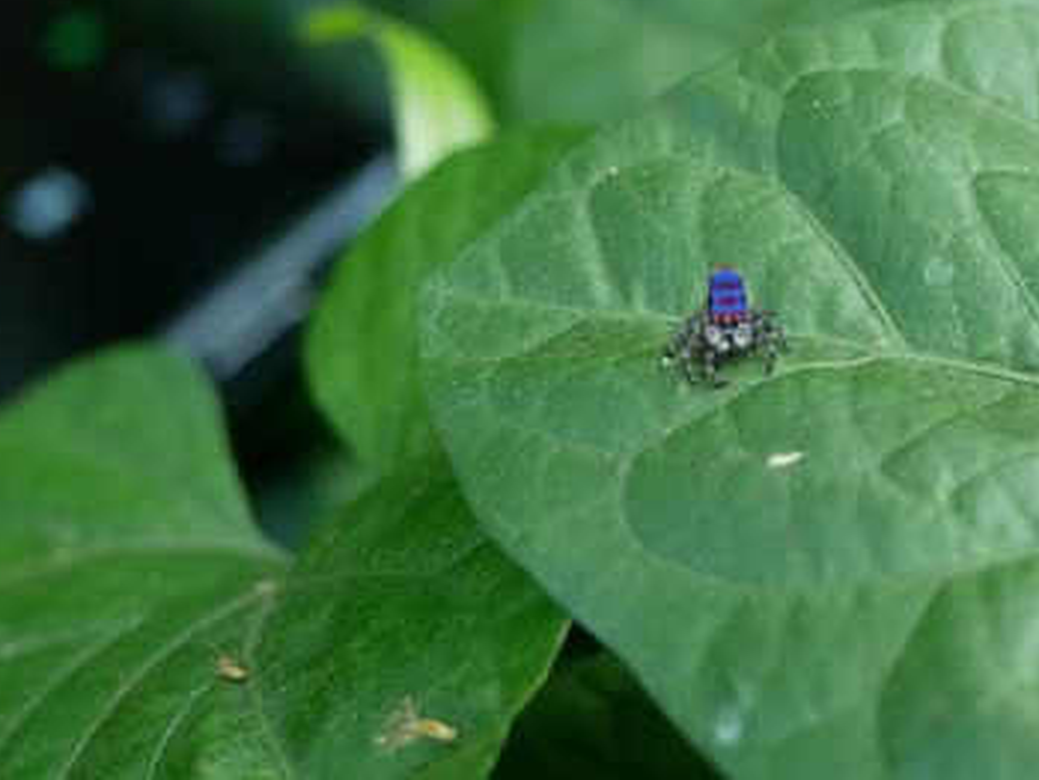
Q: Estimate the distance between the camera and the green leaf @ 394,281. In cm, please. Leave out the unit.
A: 16.0
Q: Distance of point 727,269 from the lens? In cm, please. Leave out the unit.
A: 13.0
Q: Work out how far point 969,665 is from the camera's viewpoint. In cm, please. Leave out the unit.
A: 11.3
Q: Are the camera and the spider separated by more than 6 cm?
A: yes
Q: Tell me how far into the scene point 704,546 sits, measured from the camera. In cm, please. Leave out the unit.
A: 11.8
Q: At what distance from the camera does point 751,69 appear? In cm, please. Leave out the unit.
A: 13.6
